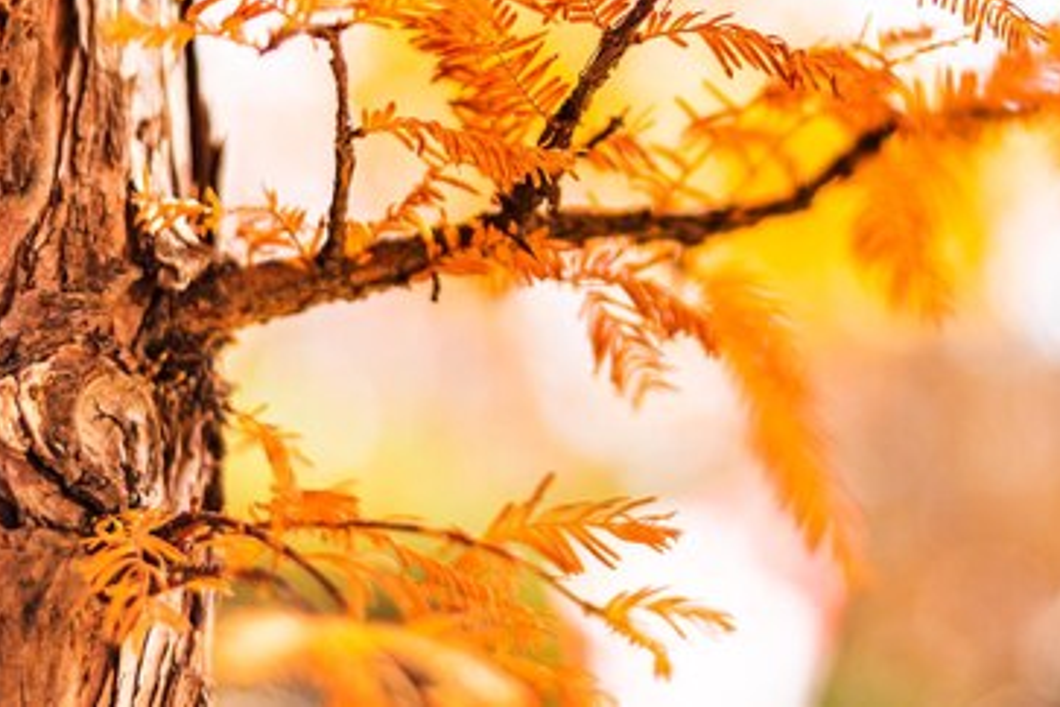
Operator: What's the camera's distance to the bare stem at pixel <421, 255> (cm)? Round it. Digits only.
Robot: 79
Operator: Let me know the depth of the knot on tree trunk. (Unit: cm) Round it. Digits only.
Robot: 76
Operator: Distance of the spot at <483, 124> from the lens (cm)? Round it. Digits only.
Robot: 74
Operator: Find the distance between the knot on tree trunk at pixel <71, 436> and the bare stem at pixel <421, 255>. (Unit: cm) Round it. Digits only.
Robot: 12
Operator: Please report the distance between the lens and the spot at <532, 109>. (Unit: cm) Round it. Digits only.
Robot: 74
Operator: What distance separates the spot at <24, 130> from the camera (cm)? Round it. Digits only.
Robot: 79
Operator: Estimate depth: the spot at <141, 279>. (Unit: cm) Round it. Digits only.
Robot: 80
